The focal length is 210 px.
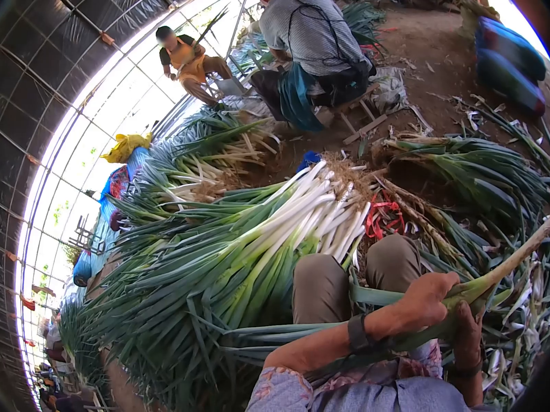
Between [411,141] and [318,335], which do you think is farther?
[411,141]

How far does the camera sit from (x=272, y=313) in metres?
0.59

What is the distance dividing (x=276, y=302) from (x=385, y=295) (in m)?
0.37

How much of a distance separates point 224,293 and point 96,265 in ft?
9.79

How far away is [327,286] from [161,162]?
56.62 inches

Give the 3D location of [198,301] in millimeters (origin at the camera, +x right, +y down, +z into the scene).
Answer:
(-256, 326, 633)

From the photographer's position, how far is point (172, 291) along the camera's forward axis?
60.9 cm

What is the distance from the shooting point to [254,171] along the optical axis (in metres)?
1.29

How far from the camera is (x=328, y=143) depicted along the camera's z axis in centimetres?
114.4

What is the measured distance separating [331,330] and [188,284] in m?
0.50

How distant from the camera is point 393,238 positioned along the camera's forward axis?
380 millimetres

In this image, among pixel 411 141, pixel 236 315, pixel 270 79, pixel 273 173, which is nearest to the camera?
pixel 236 315

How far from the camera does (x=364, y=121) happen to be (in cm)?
105.5

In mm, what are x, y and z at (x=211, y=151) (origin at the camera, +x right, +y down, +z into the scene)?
(-434, -379, 1380)

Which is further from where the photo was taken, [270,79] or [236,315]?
[270,79]

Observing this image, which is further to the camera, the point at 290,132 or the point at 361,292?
the point at 290,132

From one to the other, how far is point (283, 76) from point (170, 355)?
4.330 ft

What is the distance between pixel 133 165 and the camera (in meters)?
1.93

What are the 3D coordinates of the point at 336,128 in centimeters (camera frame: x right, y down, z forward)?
(36.1, -44.6, 113.3)

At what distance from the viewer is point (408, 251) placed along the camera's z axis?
352mm

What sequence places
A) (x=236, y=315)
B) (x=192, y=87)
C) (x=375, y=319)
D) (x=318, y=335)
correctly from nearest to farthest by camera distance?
(x=375, y=319) < (x=318, y=335) < (x=236, y=315) < (x=192, y=87)

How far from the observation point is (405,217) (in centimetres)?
75.9

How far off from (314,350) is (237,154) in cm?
124.3
